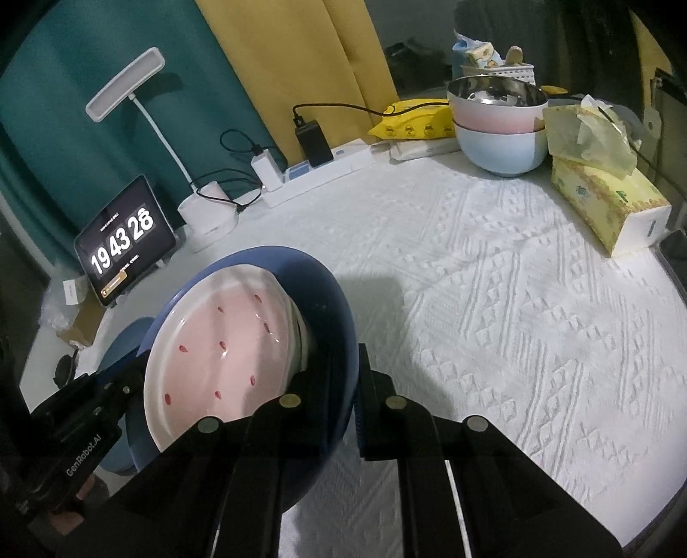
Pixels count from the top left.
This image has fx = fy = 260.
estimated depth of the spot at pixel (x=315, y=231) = 30.8 cm
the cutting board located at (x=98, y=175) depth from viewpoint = No cutting board in view
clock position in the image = (x=124, y=243)
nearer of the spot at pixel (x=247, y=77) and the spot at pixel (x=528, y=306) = The spot at pixel (x=528, y=306)
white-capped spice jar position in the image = White-capped spice jar not found
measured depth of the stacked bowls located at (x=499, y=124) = 18.1 cm
